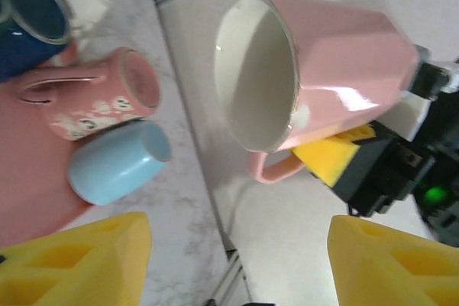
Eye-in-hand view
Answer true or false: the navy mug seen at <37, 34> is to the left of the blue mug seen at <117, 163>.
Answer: True
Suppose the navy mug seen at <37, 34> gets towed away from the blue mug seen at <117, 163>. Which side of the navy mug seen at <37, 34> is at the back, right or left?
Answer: Right
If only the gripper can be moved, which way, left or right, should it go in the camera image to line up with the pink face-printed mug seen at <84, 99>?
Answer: Left
